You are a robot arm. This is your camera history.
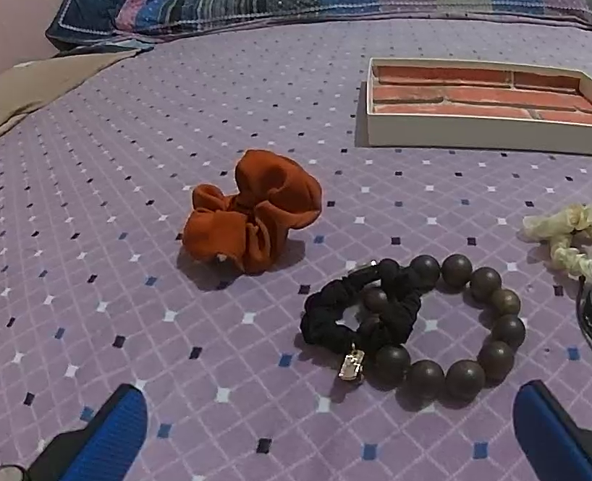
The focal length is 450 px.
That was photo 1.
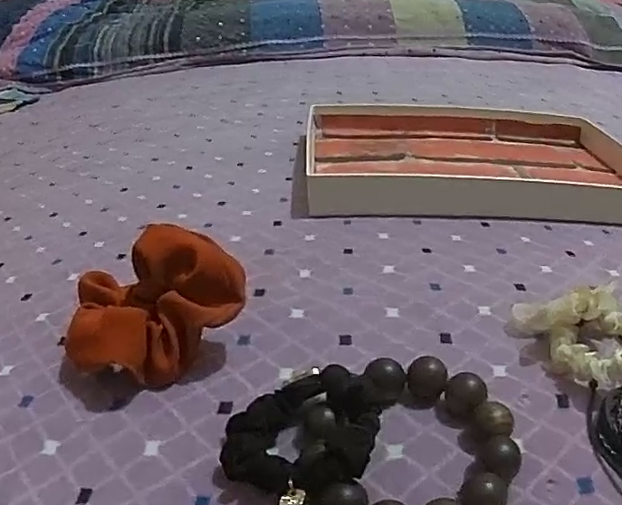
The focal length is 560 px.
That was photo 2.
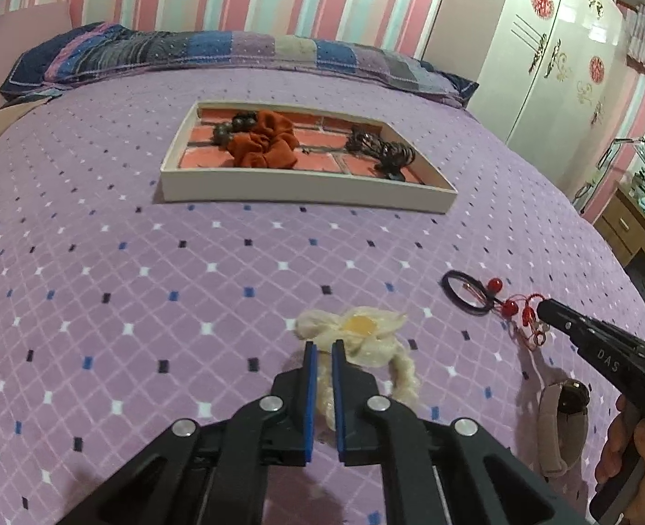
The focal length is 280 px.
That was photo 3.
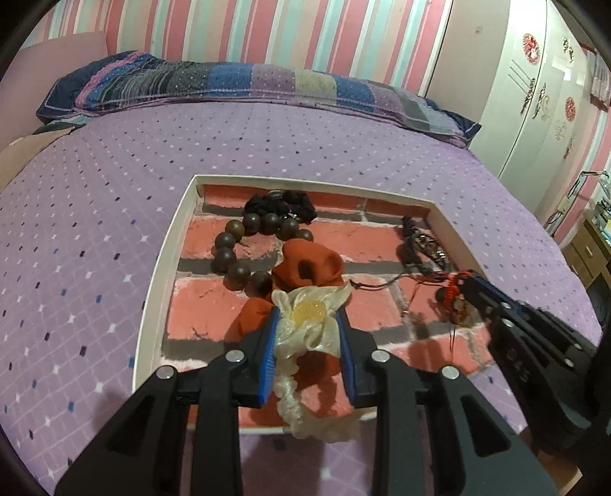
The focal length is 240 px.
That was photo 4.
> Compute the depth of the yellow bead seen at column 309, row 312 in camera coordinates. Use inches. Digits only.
4.3
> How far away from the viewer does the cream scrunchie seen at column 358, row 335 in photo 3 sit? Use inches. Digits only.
6.2
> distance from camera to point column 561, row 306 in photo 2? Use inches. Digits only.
10.3
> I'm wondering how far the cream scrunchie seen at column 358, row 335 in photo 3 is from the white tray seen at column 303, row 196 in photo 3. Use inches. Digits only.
6.3
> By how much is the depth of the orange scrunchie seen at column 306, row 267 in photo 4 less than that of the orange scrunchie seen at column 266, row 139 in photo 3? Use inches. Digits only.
5.8
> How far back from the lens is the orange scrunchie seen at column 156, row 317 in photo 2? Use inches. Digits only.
10.3
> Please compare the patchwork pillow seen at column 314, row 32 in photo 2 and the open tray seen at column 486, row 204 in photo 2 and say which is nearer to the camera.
open tray
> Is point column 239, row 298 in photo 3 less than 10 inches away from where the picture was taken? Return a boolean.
true
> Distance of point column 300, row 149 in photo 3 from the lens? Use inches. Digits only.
14.3
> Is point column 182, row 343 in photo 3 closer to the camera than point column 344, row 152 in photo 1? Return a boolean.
true
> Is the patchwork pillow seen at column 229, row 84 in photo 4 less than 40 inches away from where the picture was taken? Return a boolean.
true
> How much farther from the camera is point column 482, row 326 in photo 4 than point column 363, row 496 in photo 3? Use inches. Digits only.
3.7
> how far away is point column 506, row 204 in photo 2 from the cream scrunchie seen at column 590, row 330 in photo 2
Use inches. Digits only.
6.4
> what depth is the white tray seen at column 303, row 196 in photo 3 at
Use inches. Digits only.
10.6
